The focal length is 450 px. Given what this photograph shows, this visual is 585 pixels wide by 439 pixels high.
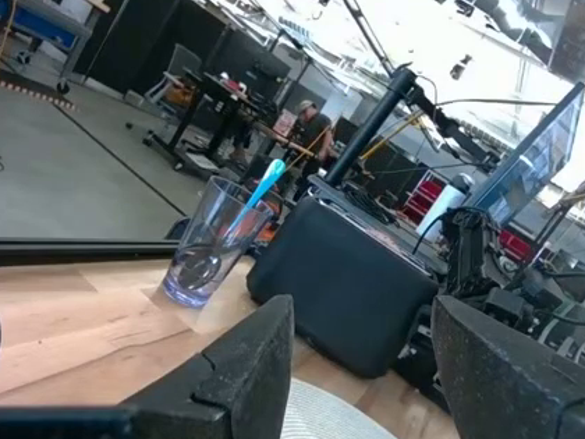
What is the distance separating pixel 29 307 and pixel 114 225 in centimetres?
254.1

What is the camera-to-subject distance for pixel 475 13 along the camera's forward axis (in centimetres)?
398.7

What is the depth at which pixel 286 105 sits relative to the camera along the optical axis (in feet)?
16.574

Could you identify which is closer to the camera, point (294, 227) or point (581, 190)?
point (294, 227)

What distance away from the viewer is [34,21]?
4.217m

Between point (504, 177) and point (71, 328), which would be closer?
point (71, 328)

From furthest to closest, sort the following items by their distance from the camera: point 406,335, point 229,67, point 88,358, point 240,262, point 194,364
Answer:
point 229,67
point 240,262
point 406,335
point 88,358
point 194,364

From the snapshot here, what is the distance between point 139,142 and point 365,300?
4.553 metres

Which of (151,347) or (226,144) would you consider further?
(226,144)

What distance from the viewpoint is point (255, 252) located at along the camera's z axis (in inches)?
32.85

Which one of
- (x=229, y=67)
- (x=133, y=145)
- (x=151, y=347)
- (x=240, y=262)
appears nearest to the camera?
(x=151, y=347)

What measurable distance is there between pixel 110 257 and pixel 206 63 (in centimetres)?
492.1

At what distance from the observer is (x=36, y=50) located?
4.539m

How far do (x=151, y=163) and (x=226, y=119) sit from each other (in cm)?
98.1

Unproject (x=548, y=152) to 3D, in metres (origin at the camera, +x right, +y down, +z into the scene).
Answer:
(0.586, -0.154, 0.998)

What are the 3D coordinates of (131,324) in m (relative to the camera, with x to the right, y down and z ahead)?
(-0.160, 0.105, 0.458)

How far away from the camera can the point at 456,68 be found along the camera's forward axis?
14.329 ft

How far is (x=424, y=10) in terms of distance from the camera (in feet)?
13.906

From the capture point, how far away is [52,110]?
4134 millimetres

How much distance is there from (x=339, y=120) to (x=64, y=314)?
445.0 cm

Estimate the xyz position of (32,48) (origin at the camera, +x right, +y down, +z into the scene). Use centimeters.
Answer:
(-246.4, -162.7, 449.2)

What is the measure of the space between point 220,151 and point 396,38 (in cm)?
221.6

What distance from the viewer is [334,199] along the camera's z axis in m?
1.241
